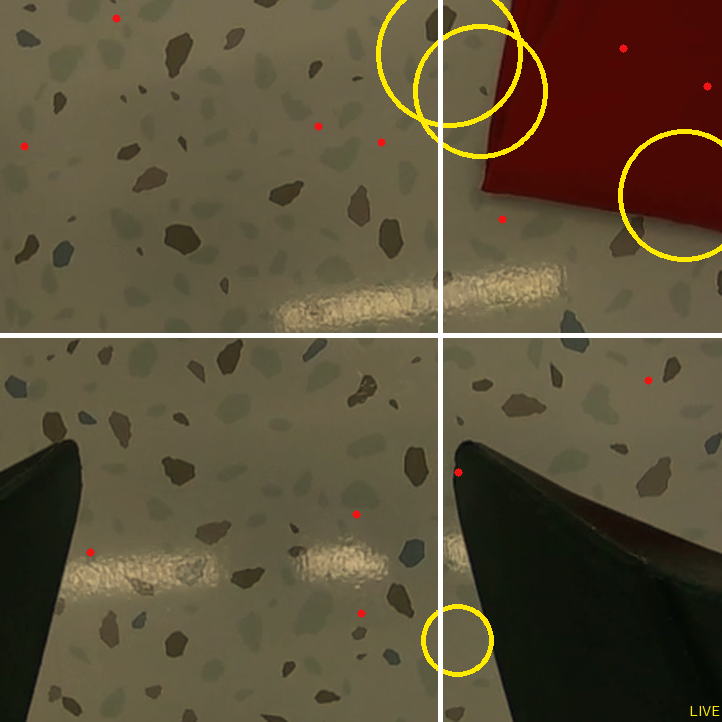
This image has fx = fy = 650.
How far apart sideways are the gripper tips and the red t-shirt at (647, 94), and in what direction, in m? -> right 0.172
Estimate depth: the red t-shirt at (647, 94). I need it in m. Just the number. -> 0.291
